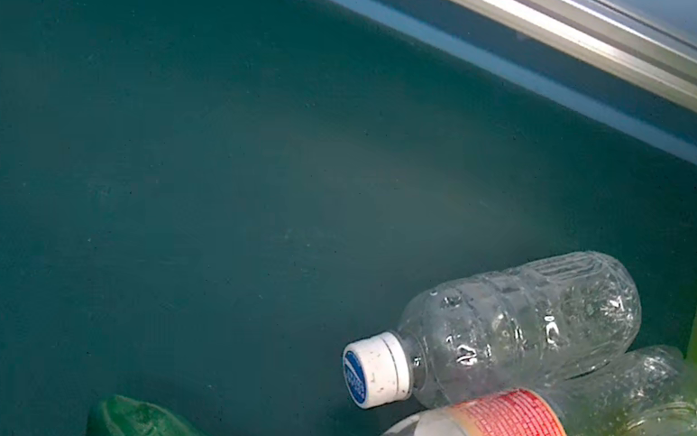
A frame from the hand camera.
I'd like the distance from the camera to pixel x=88, y=237.
=> Approximately 32.5 centimeters.
Would you say pixel x=685, y=427 or pixel x=347, y=8 is farther from the camera?
=> My answer is pixel x=347, y=8.
how far past pixel x=496, y=383 is pixel x=597, y=190, depth-wise
=> My estimate is 16.9 centimeters.
